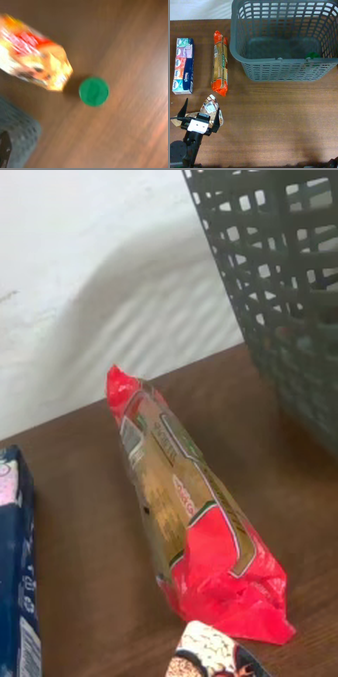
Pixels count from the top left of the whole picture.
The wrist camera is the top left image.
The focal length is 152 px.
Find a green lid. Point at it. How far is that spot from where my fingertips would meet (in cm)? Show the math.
Where the fingertips would meet: pixel (91, 139), depth: about 9.5 cm
Green lid: pixel (94, 91), depth: about 33.5 cm
Forward = object depth - fingertip depth = 33.5 - 9.5 = 24.0 cm
Right of the fingertips: about 0.6 cm
Down from the fingertips: about -1.8 cm
Total distance = sqrt(forward^2 + right^2 + down^2) = sqrt(24.0^2 + 0.6^2 + (-1.8)^2) = 24.1 cm
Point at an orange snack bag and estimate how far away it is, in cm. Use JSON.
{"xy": [20, 51], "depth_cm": 30.3}
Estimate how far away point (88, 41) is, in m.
0.413
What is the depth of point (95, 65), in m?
0.413
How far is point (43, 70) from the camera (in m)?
0.299
